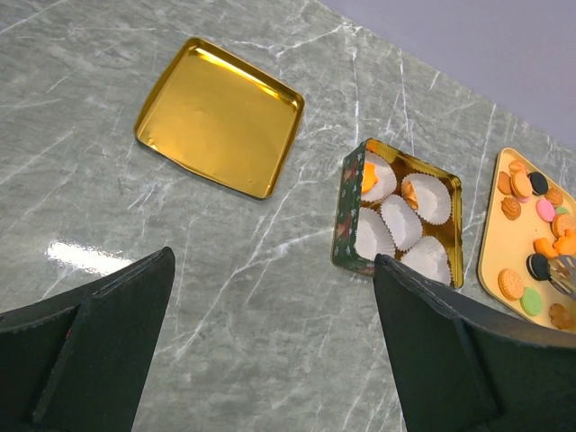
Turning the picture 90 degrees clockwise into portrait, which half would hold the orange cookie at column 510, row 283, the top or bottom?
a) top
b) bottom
b
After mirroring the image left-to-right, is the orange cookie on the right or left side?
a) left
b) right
a
